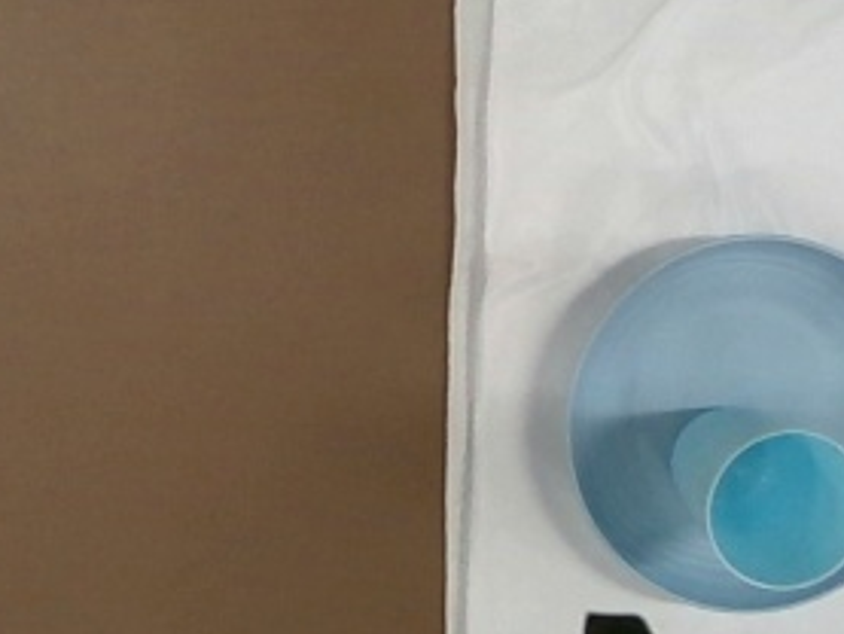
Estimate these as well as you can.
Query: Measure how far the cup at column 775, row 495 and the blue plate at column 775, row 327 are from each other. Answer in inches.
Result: Around 3.5 inches.
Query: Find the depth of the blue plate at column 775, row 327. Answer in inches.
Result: Around 24.6 inches.
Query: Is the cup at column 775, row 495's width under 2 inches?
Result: No.
